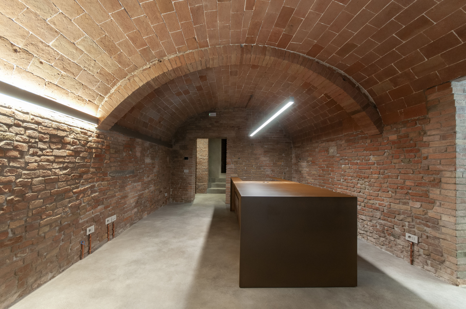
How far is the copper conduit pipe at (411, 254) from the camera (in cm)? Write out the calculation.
Edge pixels: (411, 241), (410, 264)
Actual size ≈ 28.8 cm
Apparent size = √((411 − 410)² + (264 − 241)²) = 23 px
Focal length ≈ 190 px
Distance = focal length × actual size ÷ apparent size = 190 × 28.8 ÷ 23 = 237.9 cm
